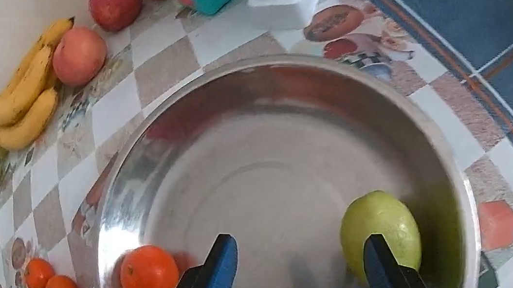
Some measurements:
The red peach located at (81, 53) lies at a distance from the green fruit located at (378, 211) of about 33.6 centimeters.
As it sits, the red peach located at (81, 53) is 5.7 centimeters tall.
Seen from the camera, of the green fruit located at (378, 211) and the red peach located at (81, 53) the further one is the red peach.
